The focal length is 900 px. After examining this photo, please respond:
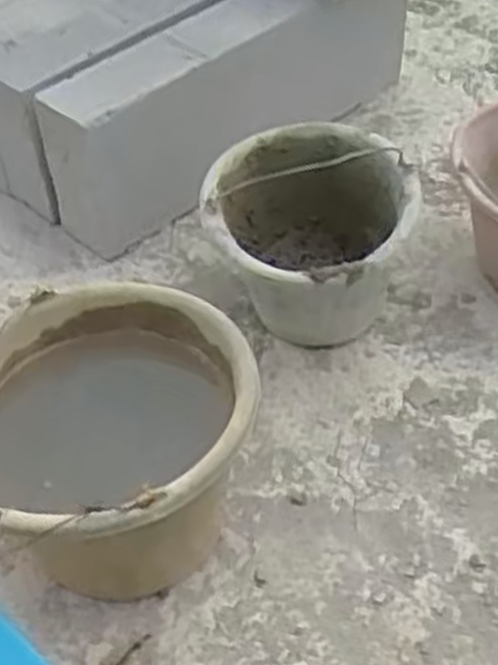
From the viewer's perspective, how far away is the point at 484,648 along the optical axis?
30.79 inches

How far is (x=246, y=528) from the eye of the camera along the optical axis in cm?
88.4

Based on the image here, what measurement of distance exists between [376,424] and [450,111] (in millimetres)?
596

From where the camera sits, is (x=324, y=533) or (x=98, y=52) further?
(x=98, y=52)

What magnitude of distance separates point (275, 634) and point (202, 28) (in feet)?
2.394

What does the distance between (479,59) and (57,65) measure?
2.487 ft

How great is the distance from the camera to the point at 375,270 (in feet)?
3.039

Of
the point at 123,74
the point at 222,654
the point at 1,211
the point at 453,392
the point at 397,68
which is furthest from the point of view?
the point at 397,68

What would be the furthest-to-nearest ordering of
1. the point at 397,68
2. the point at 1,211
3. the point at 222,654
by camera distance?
the point at 397,68 > the point at 1,211 > the point at 222,654

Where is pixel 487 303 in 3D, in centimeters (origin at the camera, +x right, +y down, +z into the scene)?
(28.8, -3.5, 108.6)

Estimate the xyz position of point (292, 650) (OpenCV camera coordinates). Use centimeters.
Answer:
(3.9, 28.5, 79.2)

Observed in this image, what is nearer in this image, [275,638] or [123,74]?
[275,638]

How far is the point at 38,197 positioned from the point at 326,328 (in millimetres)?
440

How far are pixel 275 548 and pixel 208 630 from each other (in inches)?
4.20

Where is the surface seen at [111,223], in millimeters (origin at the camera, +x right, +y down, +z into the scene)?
(-171, -133, 1124)

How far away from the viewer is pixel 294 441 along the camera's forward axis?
37.41 inches

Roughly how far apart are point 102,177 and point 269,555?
48.6 centimetres

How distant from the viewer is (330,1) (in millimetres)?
1200

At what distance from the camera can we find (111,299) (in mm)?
828

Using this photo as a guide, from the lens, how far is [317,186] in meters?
1.068

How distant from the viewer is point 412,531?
87.3 cm

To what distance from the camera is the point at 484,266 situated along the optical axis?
3.482 ft
